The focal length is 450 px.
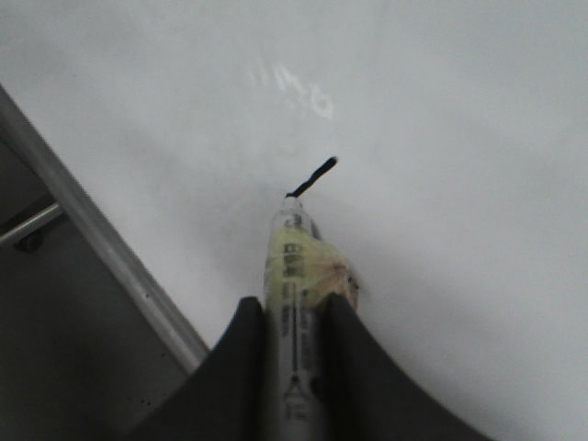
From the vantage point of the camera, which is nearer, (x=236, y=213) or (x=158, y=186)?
(x=236, y=213)

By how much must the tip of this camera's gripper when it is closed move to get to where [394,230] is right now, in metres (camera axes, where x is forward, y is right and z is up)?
(0.050, 0.035, 0.025)

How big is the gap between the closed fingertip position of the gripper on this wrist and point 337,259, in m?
0.023

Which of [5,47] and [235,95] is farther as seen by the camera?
[5,47]

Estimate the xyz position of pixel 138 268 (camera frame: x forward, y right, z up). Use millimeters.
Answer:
(243, -86, -31)

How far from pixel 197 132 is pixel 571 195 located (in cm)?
15.6

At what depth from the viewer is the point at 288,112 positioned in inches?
7.41

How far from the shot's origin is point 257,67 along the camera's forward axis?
19.5 cm

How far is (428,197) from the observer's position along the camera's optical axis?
0.159m

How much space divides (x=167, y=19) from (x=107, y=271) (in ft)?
0.449

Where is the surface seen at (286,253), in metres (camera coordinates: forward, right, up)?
(0.119, -0.003, -0.011)

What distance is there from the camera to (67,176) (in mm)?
273

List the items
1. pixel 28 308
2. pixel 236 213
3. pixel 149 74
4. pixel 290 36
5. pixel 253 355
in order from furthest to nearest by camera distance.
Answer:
pixel 28 308 → pixel 149 74 → pixel 236 213 → pixel 290 36 → pixel 253 355

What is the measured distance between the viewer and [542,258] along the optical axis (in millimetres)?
142

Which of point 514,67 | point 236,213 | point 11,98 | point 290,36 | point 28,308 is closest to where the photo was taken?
point 514,67

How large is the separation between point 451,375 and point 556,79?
0.103 metres

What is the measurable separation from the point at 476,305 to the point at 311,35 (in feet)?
0.389

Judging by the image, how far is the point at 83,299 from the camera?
1.159m

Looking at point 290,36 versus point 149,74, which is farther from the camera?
point 149,74

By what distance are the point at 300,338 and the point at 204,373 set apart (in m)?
0.024

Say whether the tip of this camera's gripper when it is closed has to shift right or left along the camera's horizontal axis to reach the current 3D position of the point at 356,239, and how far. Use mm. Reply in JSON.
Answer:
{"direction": "right", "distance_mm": 23}

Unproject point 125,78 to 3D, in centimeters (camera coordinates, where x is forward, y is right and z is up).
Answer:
(24.3, -9.2, 7.1)

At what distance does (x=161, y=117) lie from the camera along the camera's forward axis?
22.9cm

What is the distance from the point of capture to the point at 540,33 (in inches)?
5.41

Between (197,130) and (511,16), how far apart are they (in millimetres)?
138

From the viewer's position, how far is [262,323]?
9.9cm

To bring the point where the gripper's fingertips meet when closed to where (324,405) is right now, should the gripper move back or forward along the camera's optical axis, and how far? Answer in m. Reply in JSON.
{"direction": "back", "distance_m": 0.030}
